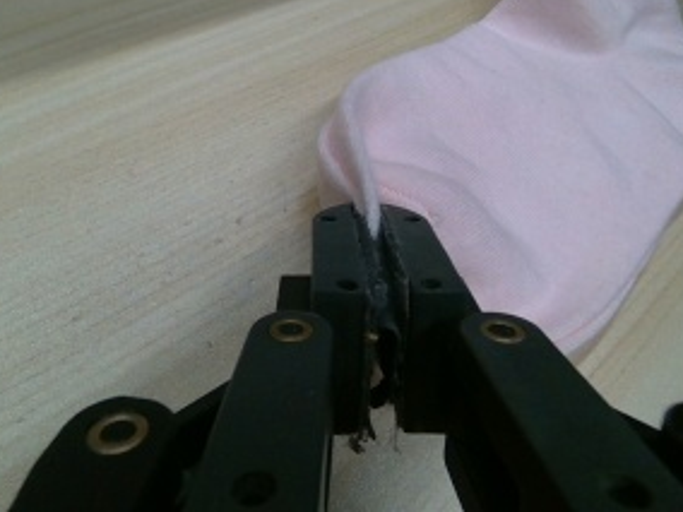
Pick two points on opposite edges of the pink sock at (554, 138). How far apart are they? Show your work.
Real size ≈ 7.8 cm
Edge pixels: (440, 44), (663, 227)
Apparent size = √((663 − 440)² + (227 − 44)²) = 288 px
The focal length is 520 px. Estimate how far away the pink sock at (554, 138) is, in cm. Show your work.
Depth = focal length × real size ÷ apparent size = 520 × 7.8 ÷ 288 = 14.1 cm
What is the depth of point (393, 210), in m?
0.095
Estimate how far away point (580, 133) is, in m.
0.147
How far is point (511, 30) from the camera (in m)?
0.170
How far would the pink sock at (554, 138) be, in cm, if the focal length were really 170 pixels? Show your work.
Depth = focal length × real size ÷ apparent size = 170 × 7.8 ÷ 288 = 4.6 cm
